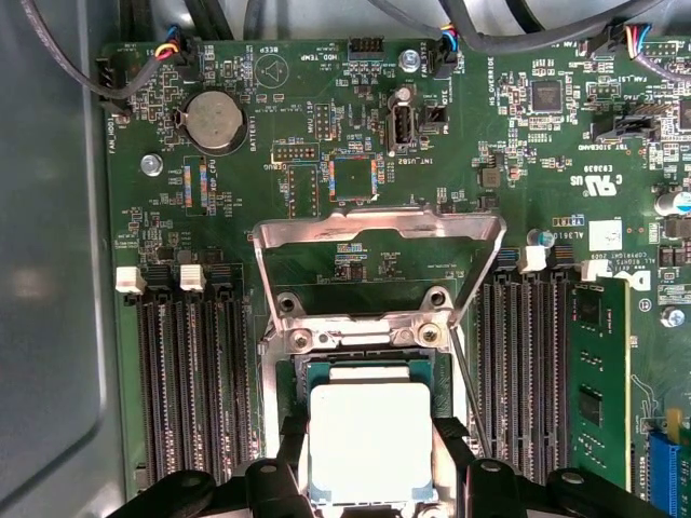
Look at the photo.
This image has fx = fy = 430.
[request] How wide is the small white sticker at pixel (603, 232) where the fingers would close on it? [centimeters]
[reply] 1.3 cm
